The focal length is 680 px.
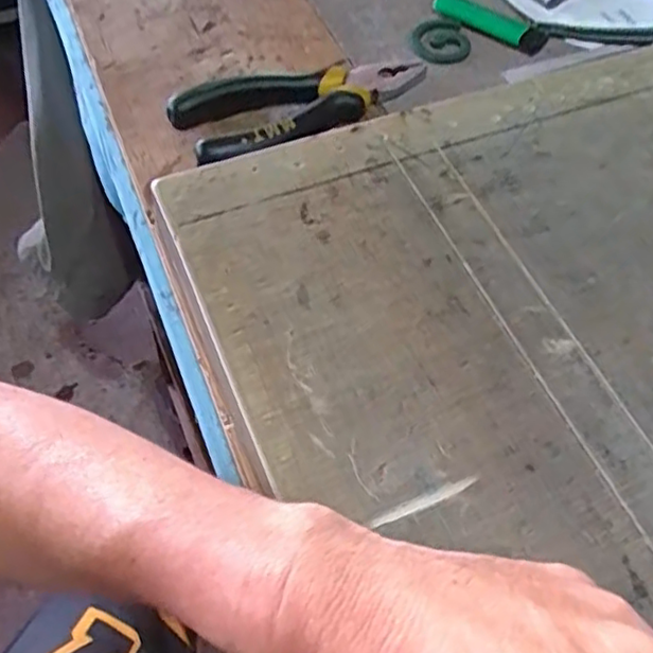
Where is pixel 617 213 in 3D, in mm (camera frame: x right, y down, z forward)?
(148, -57, 348)

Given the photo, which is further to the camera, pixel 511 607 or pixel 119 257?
pixel 119 257

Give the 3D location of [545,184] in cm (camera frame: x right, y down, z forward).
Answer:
(11.4, -7.4, 35.6)

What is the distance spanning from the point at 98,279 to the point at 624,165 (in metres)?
0.575

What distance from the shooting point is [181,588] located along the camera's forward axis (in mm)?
198

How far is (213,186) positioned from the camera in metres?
0.352

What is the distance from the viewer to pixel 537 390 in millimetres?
291

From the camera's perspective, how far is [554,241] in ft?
1.100

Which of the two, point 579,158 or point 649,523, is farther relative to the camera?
point 579,158

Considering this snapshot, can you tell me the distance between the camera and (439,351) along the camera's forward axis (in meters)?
0.301

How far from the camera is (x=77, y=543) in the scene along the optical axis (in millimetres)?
221

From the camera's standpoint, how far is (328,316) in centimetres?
31.0

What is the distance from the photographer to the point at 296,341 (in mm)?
303

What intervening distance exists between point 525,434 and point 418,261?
0.097 m

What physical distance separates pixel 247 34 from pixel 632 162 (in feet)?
0.831

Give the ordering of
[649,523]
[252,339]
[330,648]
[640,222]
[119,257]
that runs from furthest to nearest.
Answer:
1. [119,257]
2. [640,222]
3. [252,339]
4. [649,523]
5. [330,648]

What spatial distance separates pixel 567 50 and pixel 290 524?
1.283 feet

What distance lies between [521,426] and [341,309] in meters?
0.093

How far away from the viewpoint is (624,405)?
0.947 ft

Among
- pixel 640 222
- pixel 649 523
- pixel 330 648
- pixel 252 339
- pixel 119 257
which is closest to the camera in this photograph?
pixel 330 648

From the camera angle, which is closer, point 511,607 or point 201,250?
point 511,607

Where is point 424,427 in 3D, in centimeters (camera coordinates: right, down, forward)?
(4.0, 4.1, 28.0)

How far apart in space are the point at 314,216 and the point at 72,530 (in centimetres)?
18.6
